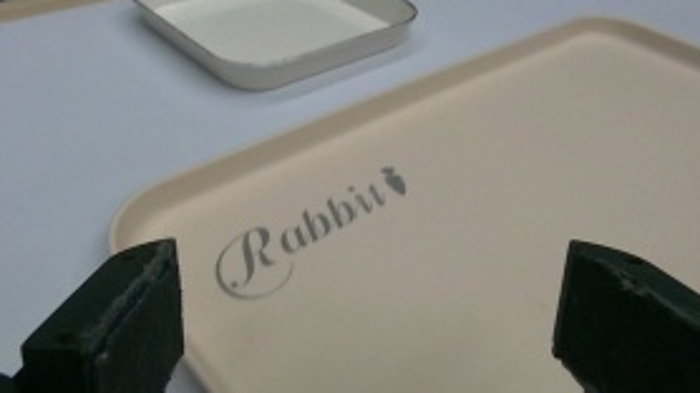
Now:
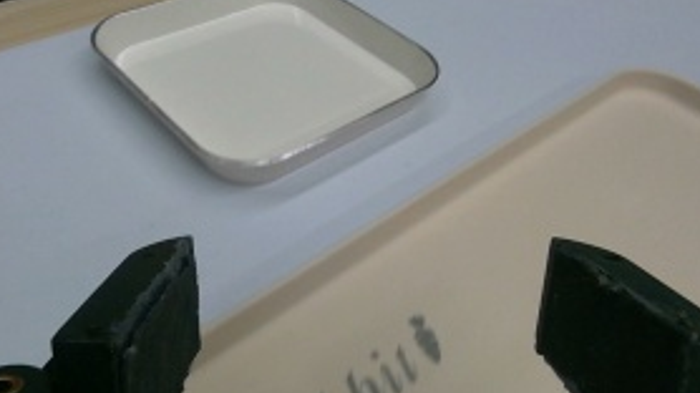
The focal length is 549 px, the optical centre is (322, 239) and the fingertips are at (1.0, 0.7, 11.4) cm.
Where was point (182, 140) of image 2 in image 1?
[201, 59]
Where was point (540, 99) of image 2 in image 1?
[508, 40]
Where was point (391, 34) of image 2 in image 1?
out of view
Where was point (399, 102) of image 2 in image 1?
[383, 31]
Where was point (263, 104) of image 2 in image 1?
[269, 40]
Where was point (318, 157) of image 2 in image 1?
[313, 72]
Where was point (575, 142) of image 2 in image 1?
[537, 67]
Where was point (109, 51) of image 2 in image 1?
[146, 2]
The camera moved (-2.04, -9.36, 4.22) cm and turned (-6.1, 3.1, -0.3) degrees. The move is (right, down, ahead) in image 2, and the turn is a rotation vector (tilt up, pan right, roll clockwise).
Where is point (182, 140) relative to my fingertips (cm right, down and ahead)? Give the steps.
Match in image 1: (201, 59)
Lens distortion: small
With the camera's turn undone = (201, 59) rotated by (6.1, -3.1, 0.3) degrees = (165, -12)
Shift in y = -12 - 140 = -152 px
Pixels from centre = -12 - 239 = -251 px
Depth = (focal length × move down - pixels from centre × move ahead) / shift = (549 × (-9.36) - (-251) × 4.22) / (-152) = (-5138.64 - (-1059.22)) / (-152) = -4079.42 / (-152) = 26.8 cm
Right of the camera = (x - centre x) × depth / focal length = (182 - 322) × 26.8 / 549 = -6.8 cm
Down from the camera = (y - centre y) × depth / focal length = (140 - 239) × 26.8 / 549 = -4.8 cm
From the fingertips = (right, down, depth) - fingertips = (-6.8, -4.8, 26.8) - (1.0, 0.7, 11.4) = (-7.8, -5.5, 15.4) cm
Between the fingers? no
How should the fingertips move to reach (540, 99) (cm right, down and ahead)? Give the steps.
Match in image 1: (508, 40)
Lens distortion: small
With the camera's turn undone = (508, 40) rotated by (6.1, -3.1, 0.3) degrees = (484, -24)
Shift in y = -24 - 99 = -123 px
Pixels from centre = -24 - 239 = -263 px
Depth = (focal length × move down - pixels from centre × move ahead) / shift = (549 × (-9.36) - (-263) × 4.22) / (-123) = (-5138.64 - (-1109.86)) / (-123) = -4028.78 / (-123) = 32.8 cm
Right of the camera = (x - centre x) × depth / focal length = (540 - 322) × 32.8 / 549 = 13.0 cm
Down from the camera = (y - centre y) × depth / focal length = (99 - 239) × 32.8 / 549 = -8.4 cm
From the fingertips = (right, down, depth) - fingertips = (13.0, -8.4, 32.8) - (1.0, 0.7, 11.4) = (12.0, -9.1, 21.4) cm
Between the fingers? no
